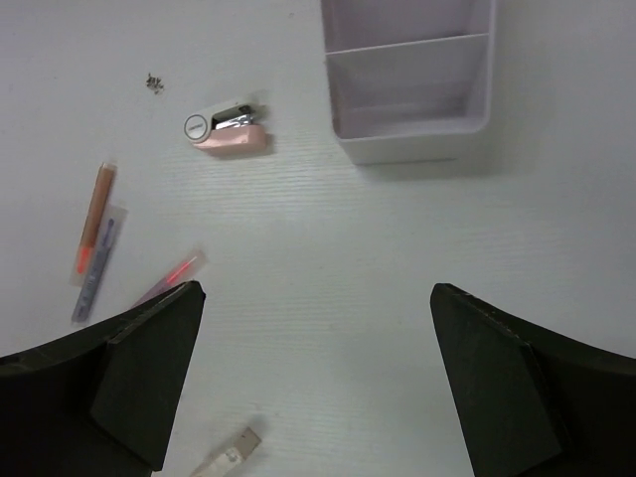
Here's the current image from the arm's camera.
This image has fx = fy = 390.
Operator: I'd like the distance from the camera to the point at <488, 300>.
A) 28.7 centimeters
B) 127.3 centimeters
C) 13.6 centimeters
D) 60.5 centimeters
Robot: A
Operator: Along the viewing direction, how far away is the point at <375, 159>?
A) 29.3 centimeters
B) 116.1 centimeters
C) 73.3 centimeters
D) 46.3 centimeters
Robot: A
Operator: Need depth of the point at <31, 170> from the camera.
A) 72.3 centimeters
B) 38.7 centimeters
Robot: B
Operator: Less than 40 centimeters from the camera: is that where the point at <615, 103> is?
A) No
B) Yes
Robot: B
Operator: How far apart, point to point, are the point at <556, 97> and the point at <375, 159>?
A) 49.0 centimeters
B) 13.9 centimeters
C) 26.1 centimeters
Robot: B
